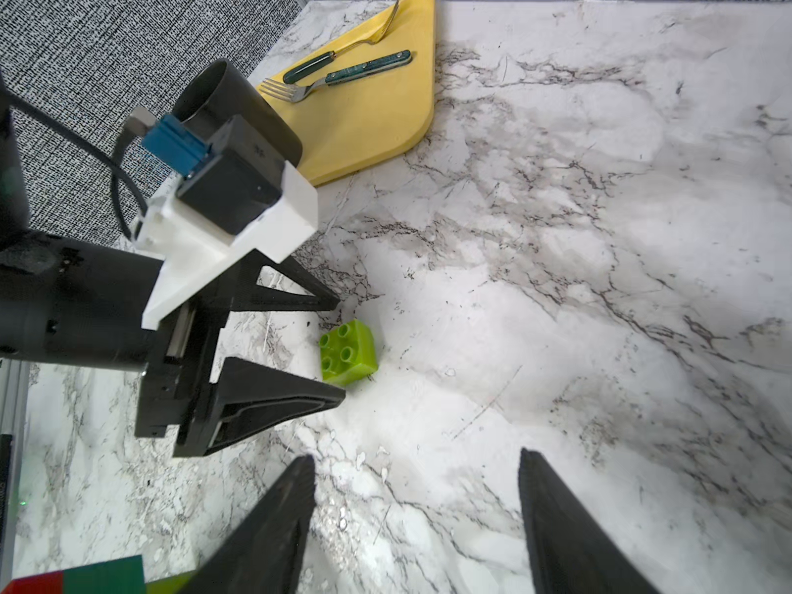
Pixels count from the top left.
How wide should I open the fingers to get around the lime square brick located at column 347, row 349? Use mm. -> 37mm
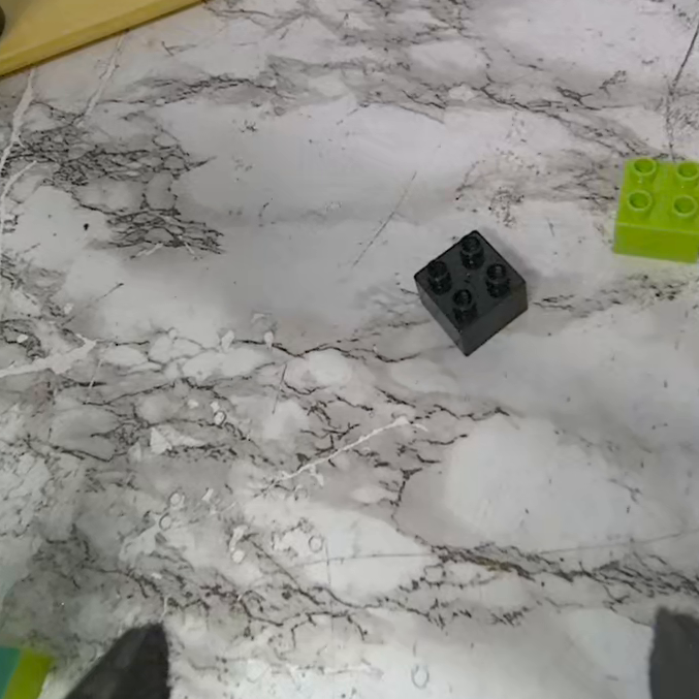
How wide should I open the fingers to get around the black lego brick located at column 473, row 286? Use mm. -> 34mm
